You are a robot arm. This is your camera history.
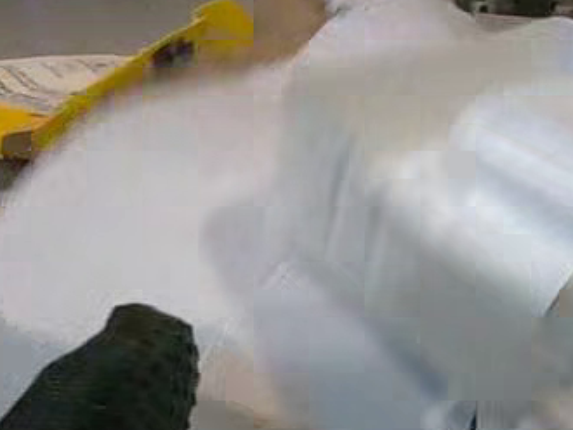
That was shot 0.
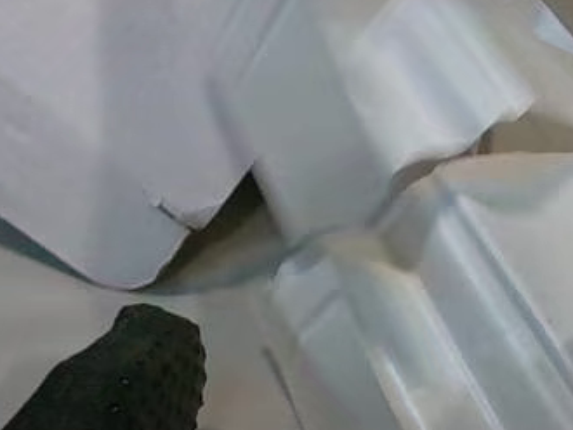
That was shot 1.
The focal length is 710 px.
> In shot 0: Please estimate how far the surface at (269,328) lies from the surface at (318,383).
1.5cm
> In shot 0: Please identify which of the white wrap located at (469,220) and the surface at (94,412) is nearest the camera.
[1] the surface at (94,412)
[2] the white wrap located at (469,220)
[1] the surface at (94,412)
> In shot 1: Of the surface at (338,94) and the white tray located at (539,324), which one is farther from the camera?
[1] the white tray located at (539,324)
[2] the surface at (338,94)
[2] the surface at (338,94)
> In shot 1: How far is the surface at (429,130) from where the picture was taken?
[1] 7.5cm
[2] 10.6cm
[2] 10.6cm
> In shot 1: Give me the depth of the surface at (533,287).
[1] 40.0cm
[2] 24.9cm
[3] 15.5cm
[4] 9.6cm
[4] 9.6cm
